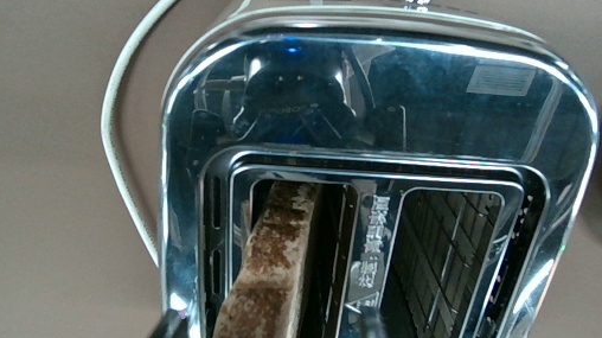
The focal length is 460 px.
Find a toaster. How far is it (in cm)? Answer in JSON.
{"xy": [443, 127], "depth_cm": 14.6}
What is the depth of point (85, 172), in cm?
35.0
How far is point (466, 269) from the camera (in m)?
0.187
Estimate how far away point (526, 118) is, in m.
0.146
